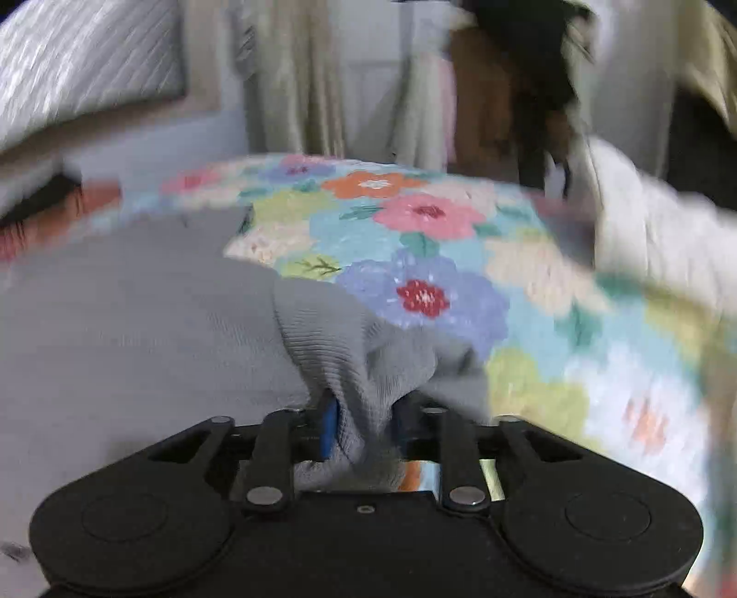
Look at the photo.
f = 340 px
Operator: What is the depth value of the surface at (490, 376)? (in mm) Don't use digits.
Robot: two hundred twenty-five millimetres
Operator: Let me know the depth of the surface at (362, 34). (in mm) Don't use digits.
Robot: one thousand sixty millimetres
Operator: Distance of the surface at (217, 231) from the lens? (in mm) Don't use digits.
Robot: four hundred five millimetres
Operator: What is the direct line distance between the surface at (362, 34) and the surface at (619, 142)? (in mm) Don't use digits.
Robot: one thousand eighty-seven millimetres
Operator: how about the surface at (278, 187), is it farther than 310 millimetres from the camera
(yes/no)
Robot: yes
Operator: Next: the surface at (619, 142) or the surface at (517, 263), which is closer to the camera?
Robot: the surface at (517, 263)
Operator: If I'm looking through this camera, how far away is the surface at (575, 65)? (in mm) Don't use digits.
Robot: six hundred five millimetres
